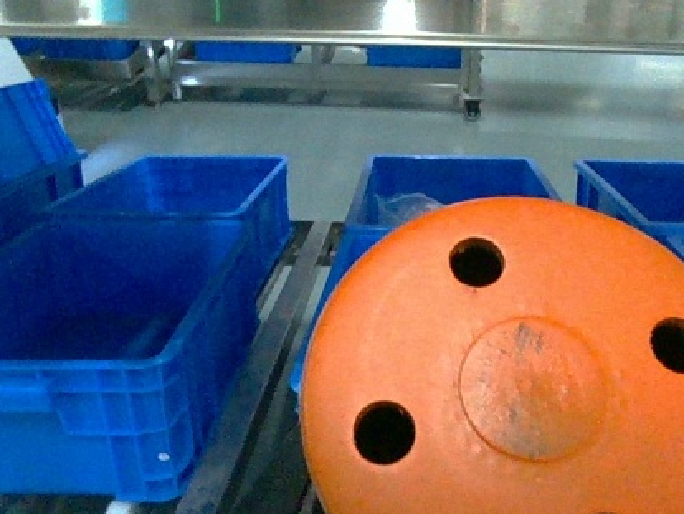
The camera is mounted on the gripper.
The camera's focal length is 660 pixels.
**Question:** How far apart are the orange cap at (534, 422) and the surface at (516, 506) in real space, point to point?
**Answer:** 0.8 centimetres

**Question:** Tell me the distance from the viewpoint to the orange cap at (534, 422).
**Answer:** 6.3 centimetres

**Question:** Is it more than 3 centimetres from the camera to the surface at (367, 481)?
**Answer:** yep

